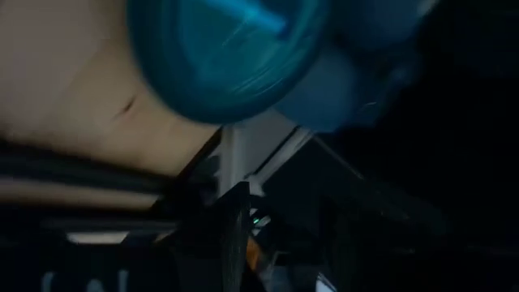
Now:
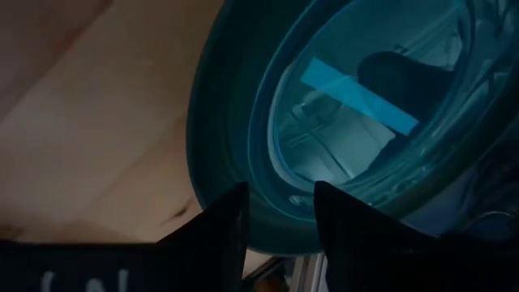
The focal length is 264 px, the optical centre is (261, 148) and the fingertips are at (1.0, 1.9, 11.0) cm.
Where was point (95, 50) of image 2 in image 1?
out of view
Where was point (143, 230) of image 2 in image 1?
[97, 127]
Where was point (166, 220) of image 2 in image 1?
[117, 114]
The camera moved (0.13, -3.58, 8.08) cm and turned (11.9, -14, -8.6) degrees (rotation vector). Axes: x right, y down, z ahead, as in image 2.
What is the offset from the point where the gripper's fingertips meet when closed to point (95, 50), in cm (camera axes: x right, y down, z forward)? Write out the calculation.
Same point in image 1: out of view, so can't triangulate
Estimated depth ≈ 9.7 cm
Right of the camera = (x - centre x) · depth / focal length = (95 - 261) · 9.7 / 264 = -6.1 cm
Down from the camera = (y - centre y) · depth / focal length = (50 - 148) · 9.7 / 264 = -3.6 cm
From the fingertips = (right, down, depth) - fingertips = (-6.1, -3.6, 9.7) - (1.0, 1.9, 11.0) = (-7.1, -5.5, -1.3) cm
Between the fingers? no
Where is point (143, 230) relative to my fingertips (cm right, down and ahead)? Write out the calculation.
Same point in image 1: (97, 127)
Lens distortion: small
Corrected for the turn = (97, 127) rotated by (-11.9, 14, 8.6) degrees = (177, 164)
Shift in y = 164 - 230 = -66 px
Pixels from centre = 164 - 148 = 16 px
Depth = (focal length · move down - pixels from centre · move ahead) / shift = (264 · (-3.58) - 16 · 8.08) / (-66) = (-945.12 - 129.28) / (-66) = -1074.4 / (-66) = 16.3 cm
Right of the camera = (x - centre x) · depth / focal length = (143 - 261) · 16.3 / 264 = -7.3 cm
Down from the camera = (y - centre y) · depth / focal length = (230 - 148) · 16.3 / 264 = 5.1 cm
From the fingertips = (right, down, depth) - fingertips = (-7.3, 5.1, 16.3) - (1.0, 1.9, 11.0) = (-8.3, 3.2, 5.3) cm
Between the fingers? no
